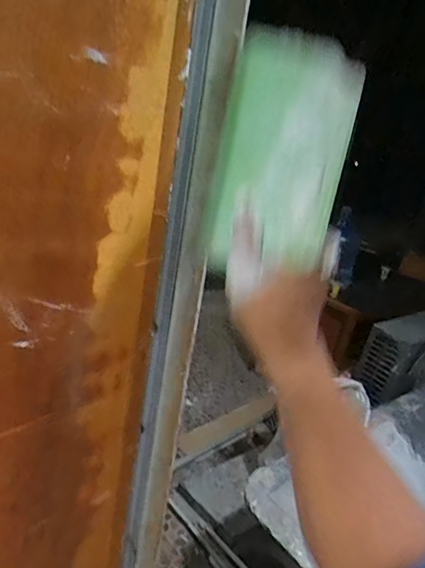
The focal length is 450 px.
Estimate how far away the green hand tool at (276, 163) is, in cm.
32.2
